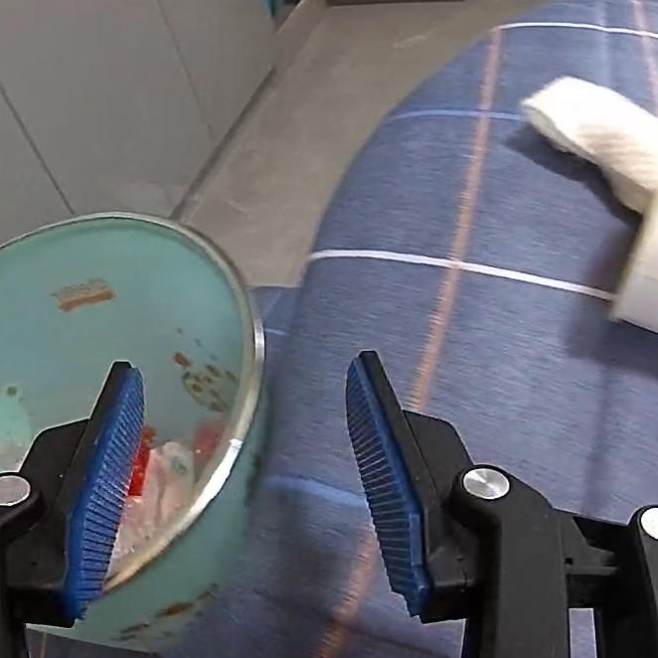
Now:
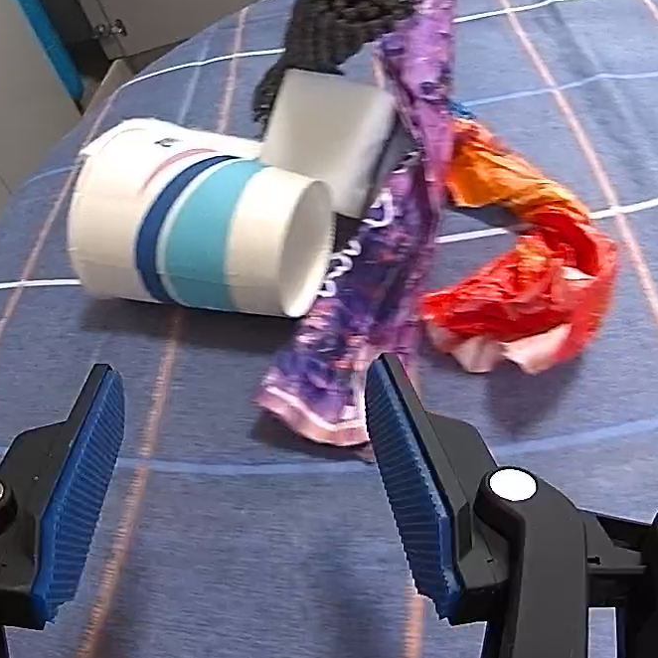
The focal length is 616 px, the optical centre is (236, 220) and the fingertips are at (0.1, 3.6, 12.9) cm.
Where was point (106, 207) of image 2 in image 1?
out of view
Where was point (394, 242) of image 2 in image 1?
out of view
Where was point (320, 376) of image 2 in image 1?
out of view
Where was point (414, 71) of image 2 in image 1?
out of view
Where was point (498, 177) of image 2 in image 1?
out of view
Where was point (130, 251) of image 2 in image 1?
out of view
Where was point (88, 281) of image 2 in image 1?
[631, 300]
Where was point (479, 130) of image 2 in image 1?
out of view
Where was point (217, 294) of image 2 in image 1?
out of view
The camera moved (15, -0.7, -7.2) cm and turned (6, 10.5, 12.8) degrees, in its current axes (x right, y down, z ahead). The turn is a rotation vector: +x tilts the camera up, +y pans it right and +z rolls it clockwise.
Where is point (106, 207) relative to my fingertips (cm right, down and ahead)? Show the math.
Match in image 1: out of view, so can't triangulate
Estimated depth ≈ 22.8 cm
Right of the camera = (x − centre x) × depth / focal length = (106 − 236) × 22.8 / 616 = -4.8 cm
Down from the camera = (y − centre y) × depth / focal length = (207 − 220) × 22.8 / 616 = -0.5 cm
Offset = (right, down, depth) − fingertips = (-4.8, -0.5, 22.8) − (0.1, 3.6, 12.9) = (-4.9, -4.1, 9.9) cm
Between the fingers? no
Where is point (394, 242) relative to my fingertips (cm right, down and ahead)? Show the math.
Match in image 1: out of view, so can't triangulate
Estimated depth ≈ 21.4 cm
Right of the camera = (x − centre x) × depth / focal length = (394 − 236) × 21.4 / 616 = 5.5 cm
Down from the camera = (y − centre y) × depth / focal length = (242 − 220) × 21.4 / 616 = 0.8 cm
Offset = (right, down, depth) − fingertips = (5.5, 0.8, 21.4) − (0.1, 3.6, 12.9) = (5.4, -2.8, 8.5) cm
Between the fingers? no
